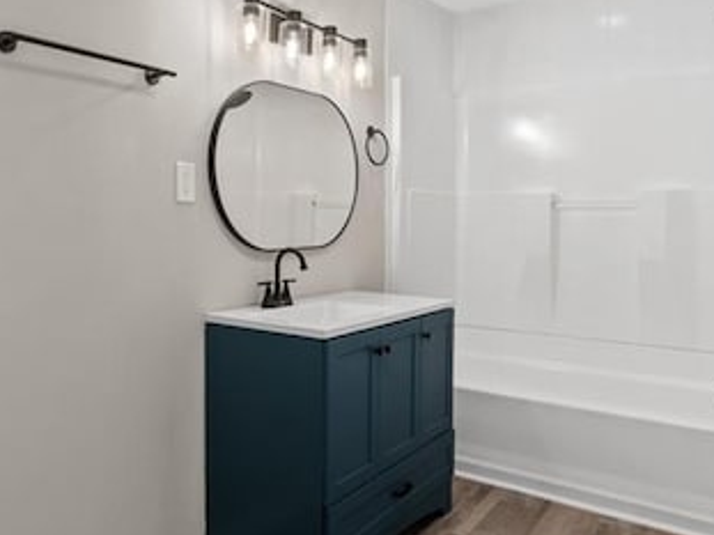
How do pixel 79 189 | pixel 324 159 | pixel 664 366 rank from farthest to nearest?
1. pixel 664 366
2. pixel 324 159
3. pixel 79 189

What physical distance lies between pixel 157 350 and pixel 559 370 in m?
2.31

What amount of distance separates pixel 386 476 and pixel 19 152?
1502 mm

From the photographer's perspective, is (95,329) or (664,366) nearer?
(95,329)

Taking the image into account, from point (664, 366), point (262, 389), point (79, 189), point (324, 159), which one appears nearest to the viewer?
point (79, 189)

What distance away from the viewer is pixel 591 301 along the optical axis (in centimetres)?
362

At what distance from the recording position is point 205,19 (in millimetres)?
2125

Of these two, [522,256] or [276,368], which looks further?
[522,256]

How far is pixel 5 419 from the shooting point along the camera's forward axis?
5.23 ft

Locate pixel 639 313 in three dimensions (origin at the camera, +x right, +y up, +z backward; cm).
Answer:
(132, -21, -350)

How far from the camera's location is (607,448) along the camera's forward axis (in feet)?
9.37

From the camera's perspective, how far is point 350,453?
6.86ft

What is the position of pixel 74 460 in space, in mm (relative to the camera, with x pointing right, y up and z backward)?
(-751, -508, -1770)

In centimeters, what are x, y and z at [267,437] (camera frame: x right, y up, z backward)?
(-28, -50, -207)

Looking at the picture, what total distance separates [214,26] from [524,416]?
2.00 m

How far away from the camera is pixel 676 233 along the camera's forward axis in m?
3.40

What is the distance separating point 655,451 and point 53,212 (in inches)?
90.8

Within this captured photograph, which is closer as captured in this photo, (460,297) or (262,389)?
(262,389)

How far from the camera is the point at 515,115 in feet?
12.4

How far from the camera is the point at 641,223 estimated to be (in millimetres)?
3481

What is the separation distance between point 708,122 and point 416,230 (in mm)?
1386

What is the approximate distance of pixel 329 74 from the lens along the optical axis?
9.06 ft

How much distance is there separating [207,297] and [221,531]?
736 millimetres
